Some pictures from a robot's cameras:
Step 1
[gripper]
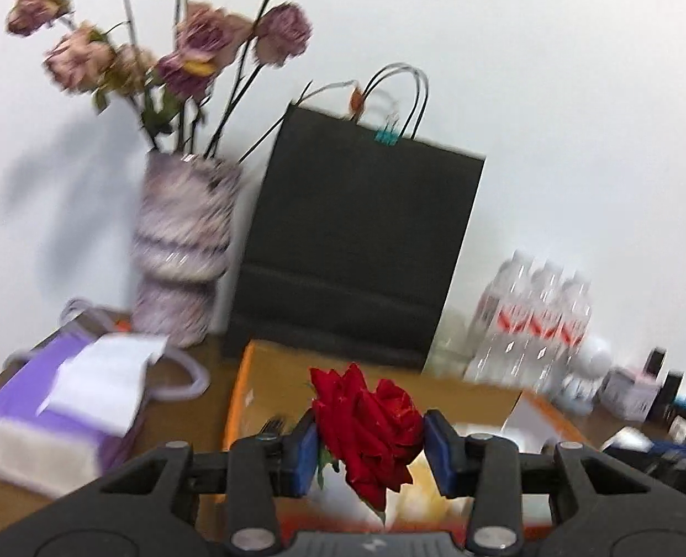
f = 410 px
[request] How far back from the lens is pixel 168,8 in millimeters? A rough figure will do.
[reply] 500mm
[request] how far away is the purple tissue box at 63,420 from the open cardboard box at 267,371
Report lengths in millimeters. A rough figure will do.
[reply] 228mm
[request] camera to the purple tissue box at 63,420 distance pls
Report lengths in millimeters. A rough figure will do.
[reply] 210mm
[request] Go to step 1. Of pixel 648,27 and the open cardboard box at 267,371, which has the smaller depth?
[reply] the open cardboard box at 267,371
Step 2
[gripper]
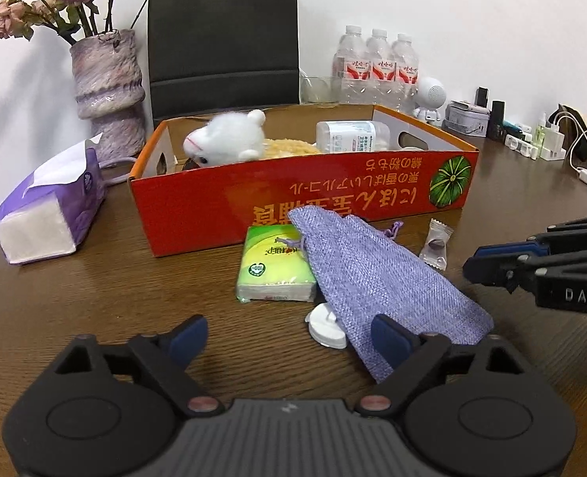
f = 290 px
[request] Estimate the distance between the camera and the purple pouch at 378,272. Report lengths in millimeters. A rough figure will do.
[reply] 189mm
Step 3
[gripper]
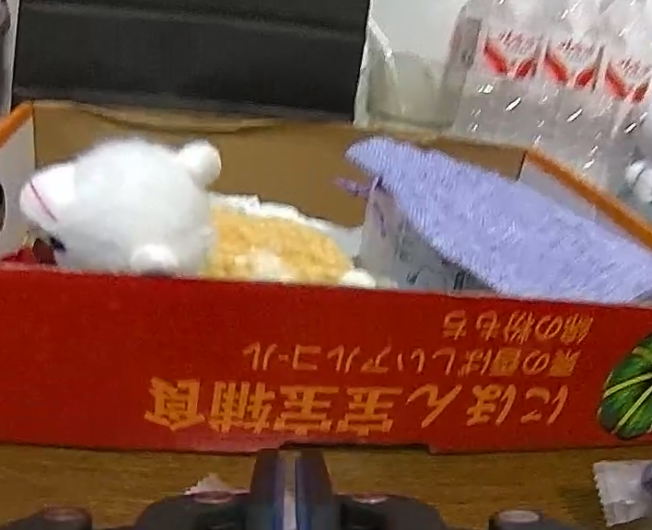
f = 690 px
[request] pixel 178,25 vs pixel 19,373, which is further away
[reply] pixel 178,25
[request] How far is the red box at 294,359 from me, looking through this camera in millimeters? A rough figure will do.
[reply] 219mm
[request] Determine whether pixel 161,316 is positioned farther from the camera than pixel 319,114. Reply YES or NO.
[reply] NO
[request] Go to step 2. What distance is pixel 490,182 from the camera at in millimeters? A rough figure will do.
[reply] 378mm
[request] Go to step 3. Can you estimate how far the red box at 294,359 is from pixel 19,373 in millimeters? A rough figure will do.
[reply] 90mm
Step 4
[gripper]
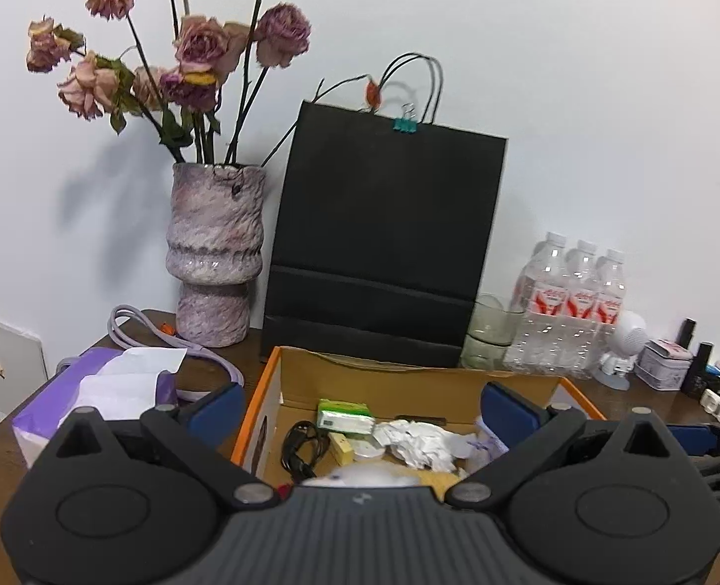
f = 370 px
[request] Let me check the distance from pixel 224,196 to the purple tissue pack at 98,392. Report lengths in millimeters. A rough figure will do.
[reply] 269mm
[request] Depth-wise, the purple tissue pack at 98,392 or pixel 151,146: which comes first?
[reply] the purple tissue pack at 98,392
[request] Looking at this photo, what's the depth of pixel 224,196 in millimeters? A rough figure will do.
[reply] 411mm
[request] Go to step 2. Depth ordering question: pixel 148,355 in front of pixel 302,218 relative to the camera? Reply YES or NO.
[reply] YES
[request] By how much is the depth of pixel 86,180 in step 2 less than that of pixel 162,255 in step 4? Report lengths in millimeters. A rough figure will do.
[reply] 297mm
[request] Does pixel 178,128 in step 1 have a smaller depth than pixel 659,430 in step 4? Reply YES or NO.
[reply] NO
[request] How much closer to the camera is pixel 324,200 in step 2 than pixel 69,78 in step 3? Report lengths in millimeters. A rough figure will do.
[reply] 229mm
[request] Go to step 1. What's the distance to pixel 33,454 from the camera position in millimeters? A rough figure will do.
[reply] 201mm
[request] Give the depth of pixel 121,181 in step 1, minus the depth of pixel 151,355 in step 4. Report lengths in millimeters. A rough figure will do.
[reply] 273mm
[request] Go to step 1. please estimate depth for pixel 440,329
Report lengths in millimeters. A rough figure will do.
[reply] 617mm
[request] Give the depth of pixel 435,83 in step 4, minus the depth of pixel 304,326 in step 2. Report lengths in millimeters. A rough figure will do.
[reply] 299mm
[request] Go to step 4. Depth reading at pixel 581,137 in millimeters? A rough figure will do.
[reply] 487mm
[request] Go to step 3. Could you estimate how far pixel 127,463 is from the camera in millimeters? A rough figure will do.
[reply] 224mm
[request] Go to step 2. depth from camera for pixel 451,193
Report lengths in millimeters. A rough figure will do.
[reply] 279mm
